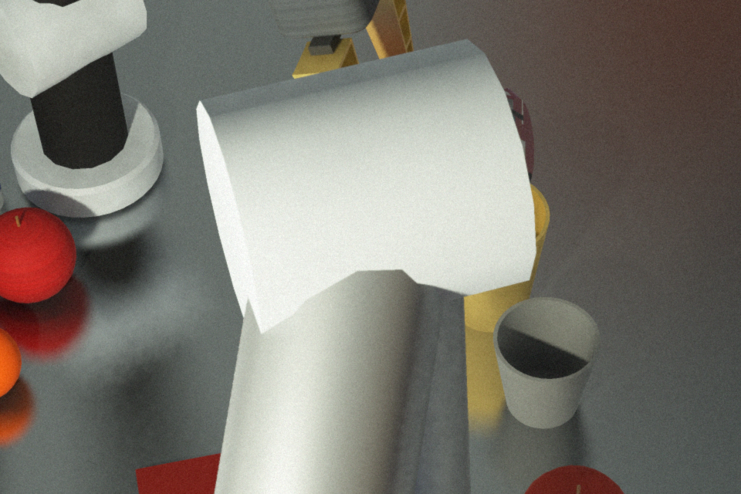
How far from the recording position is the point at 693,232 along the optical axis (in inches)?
56.01

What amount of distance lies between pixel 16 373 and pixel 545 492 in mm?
418

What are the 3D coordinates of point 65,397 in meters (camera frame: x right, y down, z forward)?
(-0.235, 0.117, 1.332)

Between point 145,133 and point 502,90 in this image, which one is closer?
point 502,90

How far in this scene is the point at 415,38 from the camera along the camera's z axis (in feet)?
5.205

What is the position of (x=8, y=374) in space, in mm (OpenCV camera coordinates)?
(-275, 97, 1305)

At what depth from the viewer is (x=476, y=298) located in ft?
4.342

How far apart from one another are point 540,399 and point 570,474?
85 mm

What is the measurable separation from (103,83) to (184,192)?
0.129 m

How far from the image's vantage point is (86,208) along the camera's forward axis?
144.0 centimetres

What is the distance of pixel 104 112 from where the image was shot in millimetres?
1409

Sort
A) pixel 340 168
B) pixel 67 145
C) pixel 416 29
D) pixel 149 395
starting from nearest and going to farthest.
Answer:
pixel 340 168 → pixel 149 395 → pixel 67 145 → pixel 416 29

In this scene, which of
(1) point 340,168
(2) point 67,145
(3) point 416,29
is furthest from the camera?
(3) point 416,29

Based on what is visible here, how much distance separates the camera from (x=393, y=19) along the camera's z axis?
3.317ft

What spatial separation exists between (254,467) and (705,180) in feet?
2.806

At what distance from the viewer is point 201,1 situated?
64.13 inches

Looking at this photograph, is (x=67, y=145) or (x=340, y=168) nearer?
(x=340, y=168)

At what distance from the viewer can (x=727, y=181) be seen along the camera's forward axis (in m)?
1.459

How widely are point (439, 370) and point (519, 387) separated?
501 millimetres

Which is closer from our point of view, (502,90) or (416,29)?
(502,90)

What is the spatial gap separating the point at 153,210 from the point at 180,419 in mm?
219

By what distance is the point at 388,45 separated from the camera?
3.366ft

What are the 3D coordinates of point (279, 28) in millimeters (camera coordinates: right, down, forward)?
(-49, -119, 939)
